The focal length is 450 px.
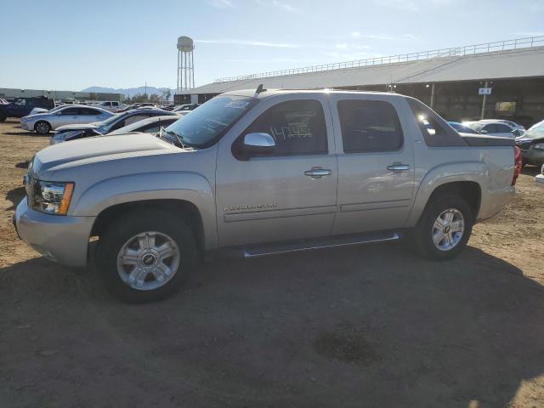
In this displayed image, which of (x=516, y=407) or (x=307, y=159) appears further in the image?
(x=307, y=159)

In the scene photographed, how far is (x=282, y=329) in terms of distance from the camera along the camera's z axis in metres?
3.68

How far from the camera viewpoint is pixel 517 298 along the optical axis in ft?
14.6

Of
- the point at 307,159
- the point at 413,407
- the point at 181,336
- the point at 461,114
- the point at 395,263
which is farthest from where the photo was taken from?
the point at 461,114

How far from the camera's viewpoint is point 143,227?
3801 mm

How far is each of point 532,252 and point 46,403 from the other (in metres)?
5.70

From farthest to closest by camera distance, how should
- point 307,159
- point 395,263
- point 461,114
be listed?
point 461,114 > point 395,263 > point 307,159

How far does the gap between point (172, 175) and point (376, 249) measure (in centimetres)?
306

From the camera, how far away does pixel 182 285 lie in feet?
13.5

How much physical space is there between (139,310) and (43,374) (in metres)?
1.00

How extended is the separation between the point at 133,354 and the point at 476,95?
50067 mm

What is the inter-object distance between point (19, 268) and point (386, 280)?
3.80m

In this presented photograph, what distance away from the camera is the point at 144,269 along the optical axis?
3.93 m

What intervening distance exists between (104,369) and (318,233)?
7.77 feet

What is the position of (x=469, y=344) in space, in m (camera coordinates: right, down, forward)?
(1.57, 1.11, 3.57)

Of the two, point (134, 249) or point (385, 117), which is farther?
point (385, 117)

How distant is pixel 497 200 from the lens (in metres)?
5.48

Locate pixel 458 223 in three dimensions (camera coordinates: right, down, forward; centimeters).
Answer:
(222, 24, 535)

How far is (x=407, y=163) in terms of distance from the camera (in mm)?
4797

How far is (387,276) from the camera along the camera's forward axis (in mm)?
4879

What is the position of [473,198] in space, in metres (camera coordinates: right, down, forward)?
(2.45, -0.07, 5.46)

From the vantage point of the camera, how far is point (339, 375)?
3.11 meters

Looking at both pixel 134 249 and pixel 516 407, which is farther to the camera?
pixel 134 249
